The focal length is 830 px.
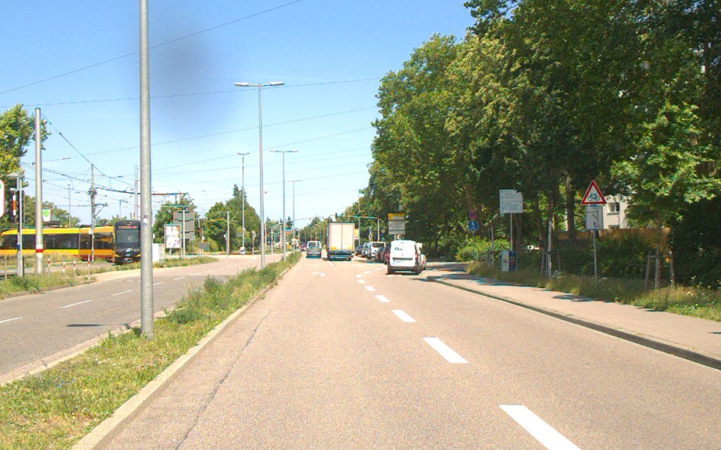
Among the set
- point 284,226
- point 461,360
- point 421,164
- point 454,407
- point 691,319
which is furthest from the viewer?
point 421,164

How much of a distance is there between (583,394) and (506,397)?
0.91 m

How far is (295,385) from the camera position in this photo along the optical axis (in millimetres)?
9195

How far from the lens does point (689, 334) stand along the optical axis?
14.2 m

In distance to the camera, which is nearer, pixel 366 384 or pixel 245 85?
pixel 366 384

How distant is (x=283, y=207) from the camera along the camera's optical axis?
67180mm

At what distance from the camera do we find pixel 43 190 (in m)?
36.4

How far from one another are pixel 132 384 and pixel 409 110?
6776 cm

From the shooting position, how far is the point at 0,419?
6.77 m

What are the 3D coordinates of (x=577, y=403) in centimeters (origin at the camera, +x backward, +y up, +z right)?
(-850, -173, 220)

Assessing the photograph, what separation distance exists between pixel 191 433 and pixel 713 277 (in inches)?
915

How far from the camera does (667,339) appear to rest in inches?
534

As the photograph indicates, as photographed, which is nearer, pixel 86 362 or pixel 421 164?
pixel 86 362

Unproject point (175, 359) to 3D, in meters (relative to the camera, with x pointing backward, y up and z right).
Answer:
(-10.37, -1.62, -2.33)

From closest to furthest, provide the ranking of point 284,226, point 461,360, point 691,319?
point 461,360 → point 691,319 → point 284,226

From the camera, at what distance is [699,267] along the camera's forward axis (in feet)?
89.4

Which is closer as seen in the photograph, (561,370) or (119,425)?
(119,425)

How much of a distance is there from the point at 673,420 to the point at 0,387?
6.96m

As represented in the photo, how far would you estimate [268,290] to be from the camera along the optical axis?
2798 centimetres

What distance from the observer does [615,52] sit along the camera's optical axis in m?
27.2

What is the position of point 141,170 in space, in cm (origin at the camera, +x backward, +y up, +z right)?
(-1190, 74, -316)

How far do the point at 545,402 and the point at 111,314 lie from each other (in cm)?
1342

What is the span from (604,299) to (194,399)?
1705cm
